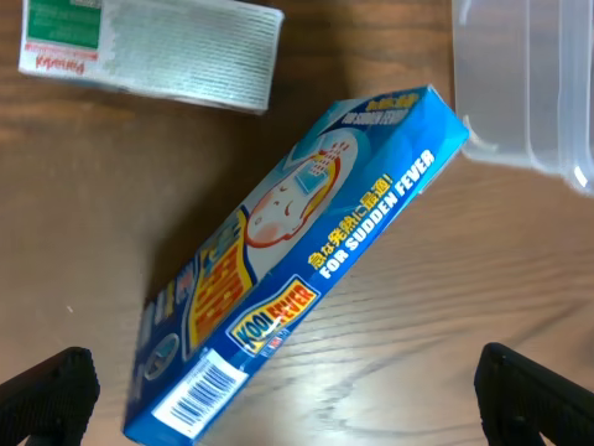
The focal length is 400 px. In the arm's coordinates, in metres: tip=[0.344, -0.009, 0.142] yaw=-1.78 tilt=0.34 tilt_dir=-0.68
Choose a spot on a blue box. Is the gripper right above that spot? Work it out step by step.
Blue box: pixel (379, 146)
Where the gripper would land: (250, 294)
Gap right in the image ≈ 0.047 m
Gap up in the image ≈ 0.054 m
Image right, in the arm's axes = (cos(yaw), sin(yaw)) = (cos(-1.78), sin(-1.78)) = (-0.208, -0.978)
Image up, in the arm's axes = (-sin(yaw), cos(yaw)) = (0.978, -0.208)
Move = gap right × image right + gap up × image up = 0.047 × (-0.208, -0.978) + 0.054 × (0.978, -0.208) = (0.043, -0.057) m
New position = tip + move = (0.344, -0.009) + (0.043, -0.057) = (0.387, -0.066) m
Distance to move = √(0.043² + (-0.057)²) = 0.071 m
Lined up (within 0.02 m)? 0.071 ≥ 0.02, so no
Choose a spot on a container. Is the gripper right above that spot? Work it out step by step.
Container: pixel (563, 60)
Where the gripper would land: (250, 294)
Gap right in the image ≈ 0.121 m
Gap up in the image ≈ 0.088 m
Image right, in the arm's axes = (cos(yaw), sin(yaw)) = (cos(-1.78), sin(-1.78)) = (-0.208, -0.978)
Image up, in the arm's axes = (-sin(yaw), cos(yaw)) = (0.978, -0.208)
Move = gap right × image right + gap up × image up = 0.121 × (-0.208, -0.978) + 0.088 × (0.978, -0.208) = (0.061, -0.137) m
New position = tip + move = (0.344, -0.009) + (0.061, -0.137) = (0.405, -0.146) m
Distance to move = √(0.061² + (-0.137)²) = 0.150 m
Lined up (within 0.02 m)? 0.150 ≥ 0.02, so no
